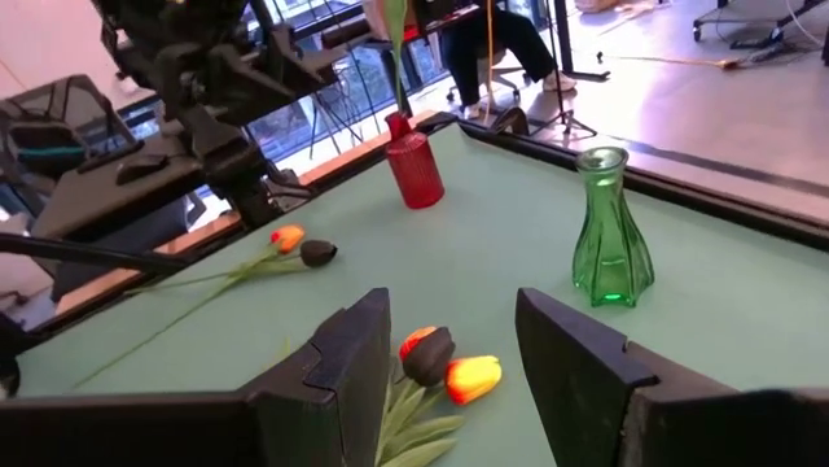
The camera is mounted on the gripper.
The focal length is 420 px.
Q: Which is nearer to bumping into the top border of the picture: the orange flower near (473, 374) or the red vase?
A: The red vase
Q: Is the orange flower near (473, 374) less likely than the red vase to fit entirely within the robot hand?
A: No
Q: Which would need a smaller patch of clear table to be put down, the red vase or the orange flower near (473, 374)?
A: The orange flower
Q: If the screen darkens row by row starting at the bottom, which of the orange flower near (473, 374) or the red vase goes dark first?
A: The orange flower
